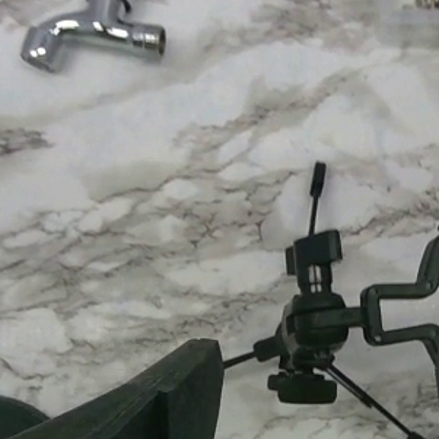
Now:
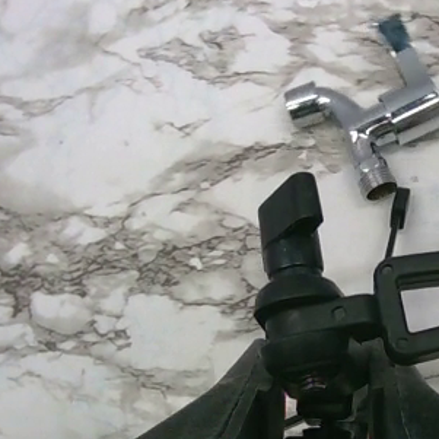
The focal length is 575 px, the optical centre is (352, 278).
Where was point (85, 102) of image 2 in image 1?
out of view
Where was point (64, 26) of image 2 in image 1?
out of view
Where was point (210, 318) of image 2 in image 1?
out of view
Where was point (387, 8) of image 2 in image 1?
out of view
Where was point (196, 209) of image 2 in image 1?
out of view
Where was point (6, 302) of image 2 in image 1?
out of view
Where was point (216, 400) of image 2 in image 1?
on the gripper
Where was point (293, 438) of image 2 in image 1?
moved
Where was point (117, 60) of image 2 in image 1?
out of view
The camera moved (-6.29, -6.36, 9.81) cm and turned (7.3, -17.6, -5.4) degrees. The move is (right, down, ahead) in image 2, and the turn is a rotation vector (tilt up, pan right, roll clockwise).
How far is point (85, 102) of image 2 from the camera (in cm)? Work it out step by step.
Same point in image 1: out of view, so can't triangulate
Depth by eye ≈ 36.0 cm
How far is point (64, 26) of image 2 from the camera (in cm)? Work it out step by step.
Same point in image 1: out of view, so can't triangulate
Depth by eye ≈ 37.9 cm
